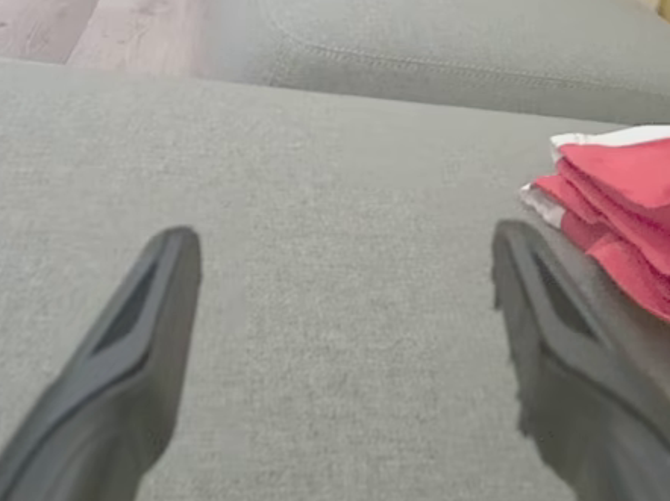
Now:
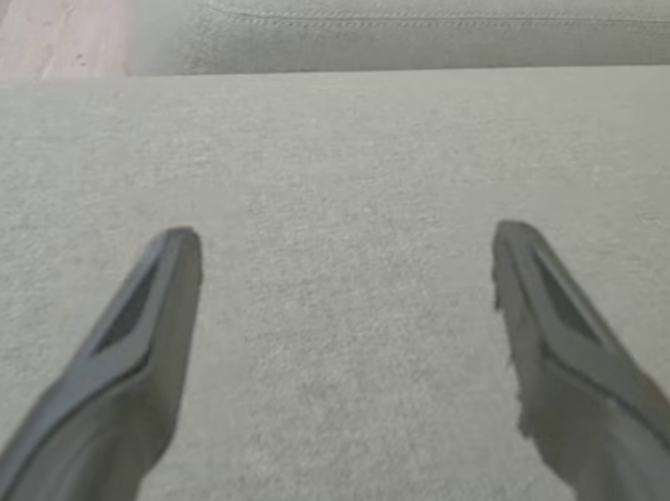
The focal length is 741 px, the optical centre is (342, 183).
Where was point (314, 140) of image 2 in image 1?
[382, 144]
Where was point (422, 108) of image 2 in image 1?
[469, 133]
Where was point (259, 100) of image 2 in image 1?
[338, 111]
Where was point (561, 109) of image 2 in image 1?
hidden
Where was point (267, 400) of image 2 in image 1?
[344, 305]
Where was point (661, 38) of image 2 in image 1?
out of view
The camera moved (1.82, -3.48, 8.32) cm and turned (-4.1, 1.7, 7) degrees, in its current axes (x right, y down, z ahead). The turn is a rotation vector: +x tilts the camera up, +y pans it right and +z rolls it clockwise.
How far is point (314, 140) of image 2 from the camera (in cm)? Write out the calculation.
Match in image 1: (382, 144)
Lens distortion: small
Corrected for the turn = (382, 144) rotated by (4.1, -1.7, -7) degrees = (352, 87)
Shift in y = 87 − 140 = -53 px
Pixels from centre = 87 − 183 = -96 px
Depth = (focal length × move down − pixels from centre × move ahead) ÷ shift = (741 × (-3.48) − (-96) × 8.32) ÷ (-53) = (-2578.68 − (-798.72)) ÷ (-53) = -1779.96 ÷ (-53) = 33.6 cm
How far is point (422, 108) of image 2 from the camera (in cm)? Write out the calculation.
Match in image 1: (469, 133)
Lens distortion: small
Corrected for the turn = (469, 133) rotated by (4.1, -1.7, -7) degrees = (437, 66)
Shift in y = 66 − 108 = -42 px
Pixels from centre = 66 − 183 = -117 px
Depth = (focal length × move down − pixels from centre × move ahead) ÷ shift = (741 × (-3.48) − (-117) × 8.32) ÷ (-42) = (-2578.68 − (-973.44)) ÷ (-42) = -1605.24 ÷ (-42) = 38.2 cm
